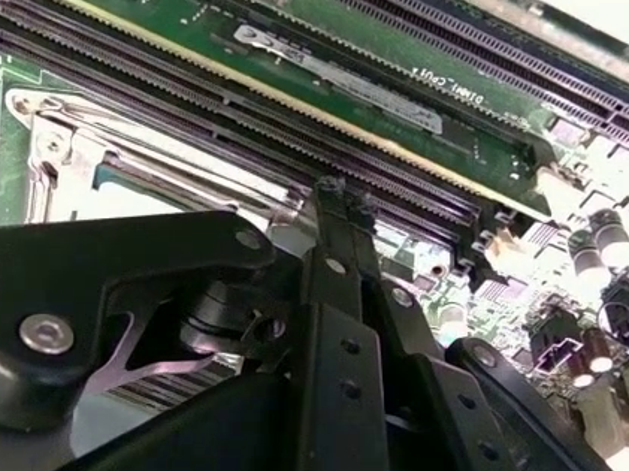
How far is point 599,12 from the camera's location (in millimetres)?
64

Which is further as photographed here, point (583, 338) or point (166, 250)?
point (583, 338)

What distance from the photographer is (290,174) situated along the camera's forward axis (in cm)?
15.8

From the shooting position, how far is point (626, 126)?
0.131 metres

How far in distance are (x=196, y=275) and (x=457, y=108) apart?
0.075m

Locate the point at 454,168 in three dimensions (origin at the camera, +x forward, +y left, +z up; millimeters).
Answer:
(120, -28, 13)

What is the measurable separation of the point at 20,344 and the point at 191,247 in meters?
0.038

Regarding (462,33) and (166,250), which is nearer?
(166,250)

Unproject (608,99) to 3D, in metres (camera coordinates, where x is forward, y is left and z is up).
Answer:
(0.128, -0.062, 0.028)

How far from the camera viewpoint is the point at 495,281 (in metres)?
0.151

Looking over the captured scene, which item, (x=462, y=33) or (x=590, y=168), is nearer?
(x=462, y=33)

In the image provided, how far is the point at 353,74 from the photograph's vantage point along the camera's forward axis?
132 mm

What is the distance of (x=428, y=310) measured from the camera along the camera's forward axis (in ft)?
0.603

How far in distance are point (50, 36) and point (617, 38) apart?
0.438 ft

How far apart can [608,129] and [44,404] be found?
0.406ft

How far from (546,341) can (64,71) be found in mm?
153

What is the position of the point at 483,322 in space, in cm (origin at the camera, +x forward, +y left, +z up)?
(18.3, -5.2, -2.7)

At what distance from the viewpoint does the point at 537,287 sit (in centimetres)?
17.3

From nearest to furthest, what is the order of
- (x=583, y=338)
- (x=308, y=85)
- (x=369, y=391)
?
(x=369, y=391)
(x=308, y=85)
(x=583, y=338)

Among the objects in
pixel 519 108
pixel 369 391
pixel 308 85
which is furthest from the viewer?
pixel 519 108

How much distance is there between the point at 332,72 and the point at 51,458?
3.64 inches

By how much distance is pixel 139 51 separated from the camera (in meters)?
0.144

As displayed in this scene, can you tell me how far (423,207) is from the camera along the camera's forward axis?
0.535ft
